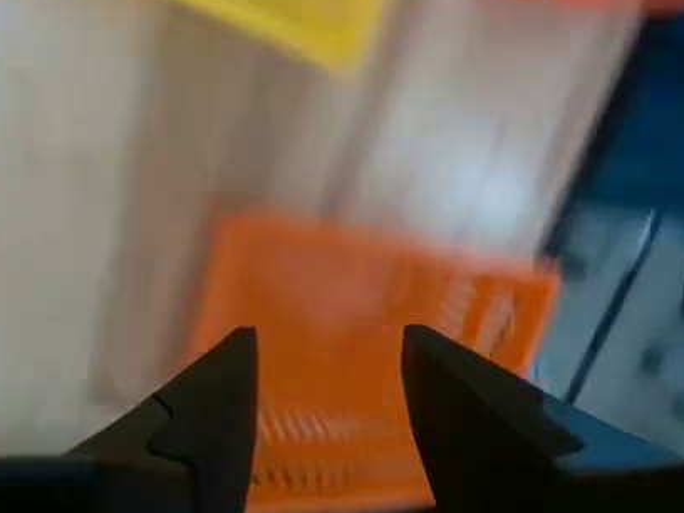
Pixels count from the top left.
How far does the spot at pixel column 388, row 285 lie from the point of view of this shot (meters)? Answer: Around 0.273 m.
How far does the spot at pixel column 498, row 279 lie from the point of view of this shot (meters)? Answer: Around 0.295 m.
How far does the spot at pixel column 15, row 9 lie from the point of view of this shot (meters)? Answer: Around 0.163 m.
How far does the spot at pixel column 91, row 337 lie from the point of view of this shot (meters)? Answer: Around 0.209 m.
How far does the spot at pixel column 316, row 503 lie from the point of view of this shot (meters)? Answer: Around 0.264 m.
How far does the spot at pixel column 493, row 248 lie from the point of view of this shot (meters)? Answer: Around 0.304 m.
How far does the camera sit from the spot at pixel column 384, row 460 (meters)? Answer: About 0.293 m from the camera.
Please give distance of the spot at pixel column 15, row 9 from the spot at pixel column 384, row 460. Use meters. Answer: 0.262 m or so.
